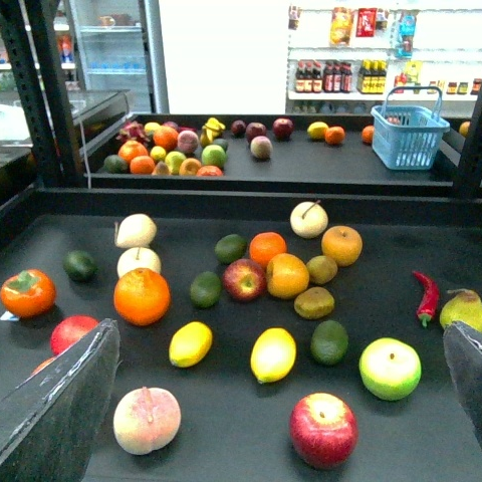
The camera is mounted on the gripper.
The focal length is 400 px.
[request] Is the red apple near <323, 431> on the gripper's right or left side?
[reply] right
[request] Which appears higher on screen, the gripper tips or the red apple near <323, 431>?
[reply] the gripper tips
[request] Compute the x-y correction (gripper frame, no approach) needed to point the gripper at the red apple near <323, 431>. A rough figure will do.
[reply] right: 8 centimetres and down: 35 centimetres
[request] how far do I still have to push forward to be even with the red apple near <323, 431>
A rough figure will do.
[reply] 22 centimetres
